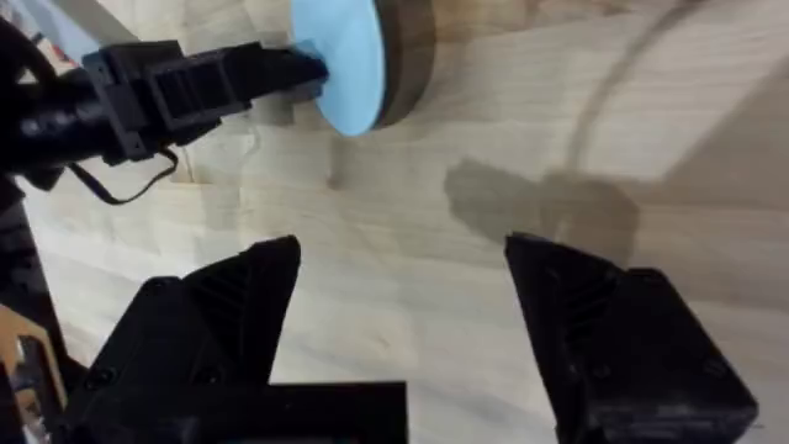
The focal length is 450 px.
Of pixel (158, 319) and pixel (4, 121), pixel (158, 319) is higher.
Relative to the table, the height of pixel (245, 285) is 7 inches.
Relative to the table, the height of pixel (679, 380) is 6 inches.
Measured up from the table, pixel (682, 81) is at 0 inches.
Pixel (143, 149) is 4 inches above the table.
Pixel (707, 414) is 6 inches above the table.
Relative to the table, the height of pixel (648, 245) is 0 inches.
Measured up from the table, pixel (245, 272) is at 7 inches.
